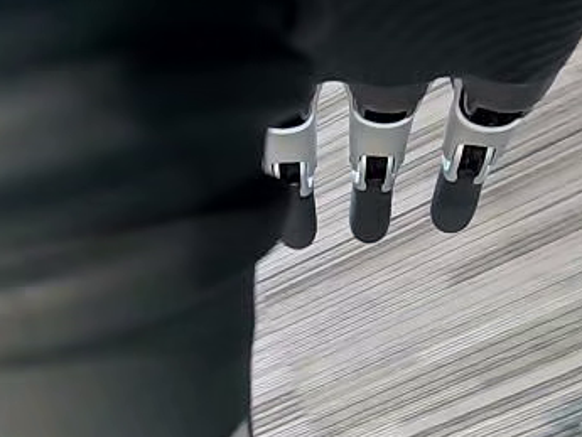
How far away from the viewer does the surface at column 294, row 107 sit? Answer in a sentence. -> The surface at column 294, row 107 sits 66 mm from the camera.
How far away from the viewer does the floor at column 483, row 397 sit? Answer in a sentence. -> The floor at column 483, row 397 sits 539 mm from the camera.
How far away from the viewer does the surface at column 454, row 31 sit? Answer in a sentence. -> The surface at column 454, row 31 sits 80 mm from the camera.
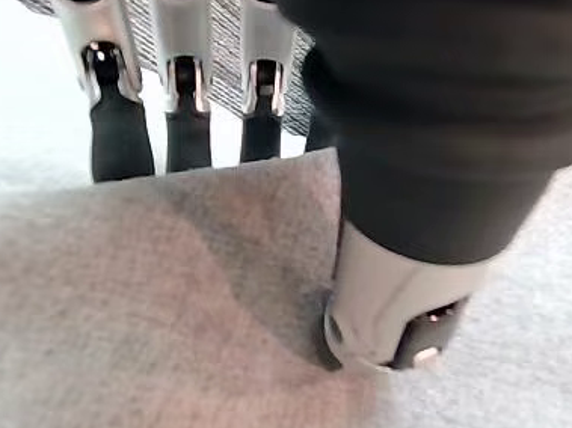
How far away from the viewer does the surface at column 245, row 391 sit? Answer in a sentence. -> The surface at column 245, row 391 sits 111 mm from the camera.
How far away from the viewer does the cushion at column 33, row 406 sit? Answer in a sentence. -> The cushion at column 33, row 406 sits 95 mm from the camera.
How far away from the viewer does the surface at column 302, row 287 sit? Answer in a sentence. -> The surface at column 302, row 287 sits 122 mm from the camera.
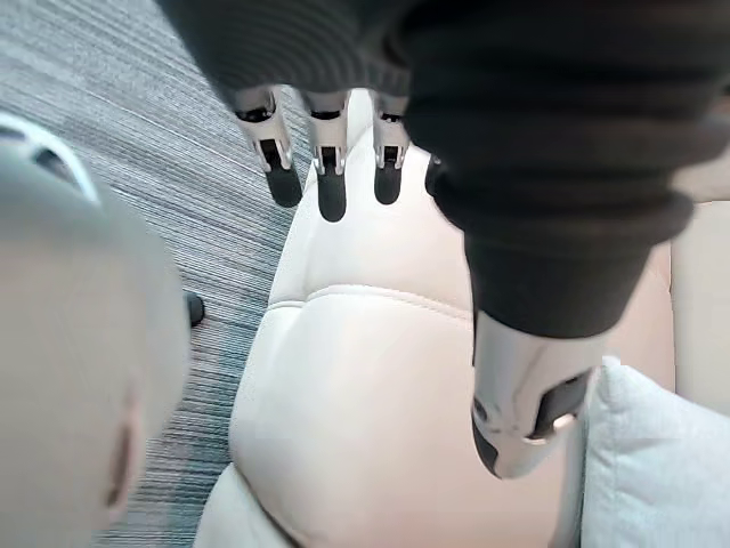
How far away from the viewer does the surface at column 492, row 367 sit? Answer in a sentence. -> The surface at column 492, row 367 sits 75 mm from the camera.
How far away from the viewer does the surface at column 187, row 416 sit? Answer in a sentence. -> The surface at column 187, row 416 sits 527 mm from the camera.
How far away from the viewer does the surface at column 102, row 153 sit? Answer in a sentence. -> The surface at column 102, row 153 sits 525 mm from the camera.
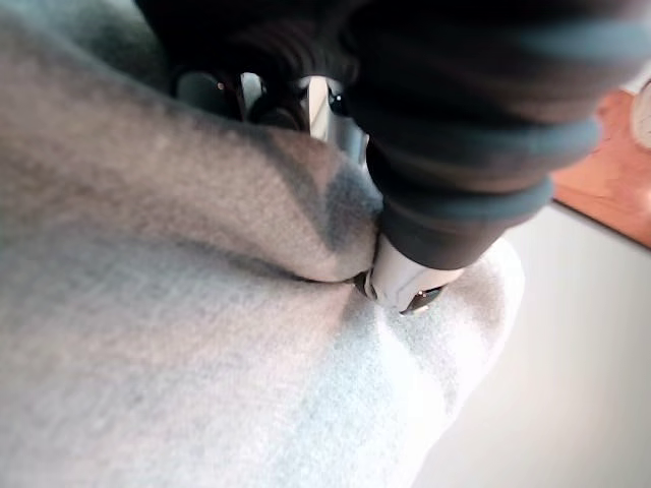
How far away from the viewer does the fabric at column 203, row 337 sit? Answer in a sentence. -> The fabric at column 203, row 337 sits 80 mm from the camera.
How far away from the viewer does the surface at column 17, row 208 sit? Answer in a sentence. -> The surface at column 17, row 208 sits 64 mm from the camera.
How far away from the viewer does the surface at column 453, row 271 sit? Answer in a sentence. -> The surface at column 453, row 271 sits 77 mm from the camera.
